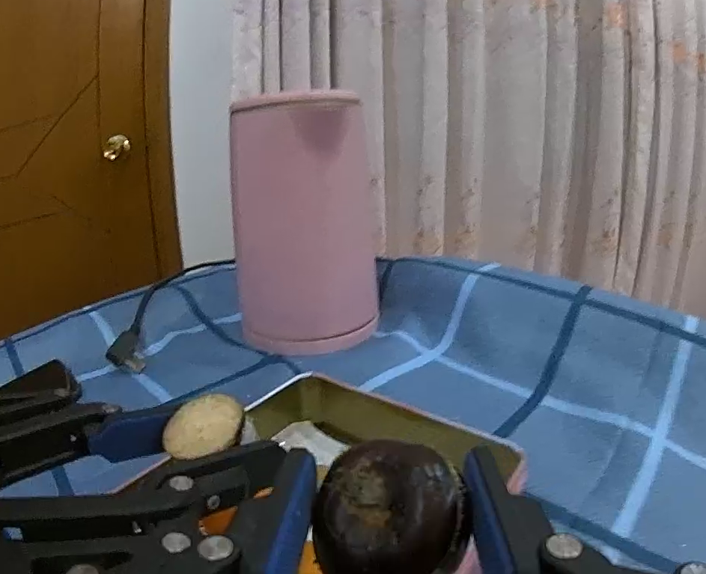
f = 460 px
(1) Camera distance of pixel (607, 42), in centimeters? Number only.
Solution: 105.2
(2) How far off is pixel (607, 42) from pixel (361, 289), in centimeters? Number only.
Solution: 120.8
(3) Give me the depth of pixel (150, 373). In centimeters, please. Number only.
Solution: 37.6
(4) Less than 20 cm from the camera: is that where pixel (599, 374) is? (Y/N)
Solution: N
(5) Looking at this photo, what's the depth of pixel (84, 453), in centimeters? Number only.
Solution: 14.1
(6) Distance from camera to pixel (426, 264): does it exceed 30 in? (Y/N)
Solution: N
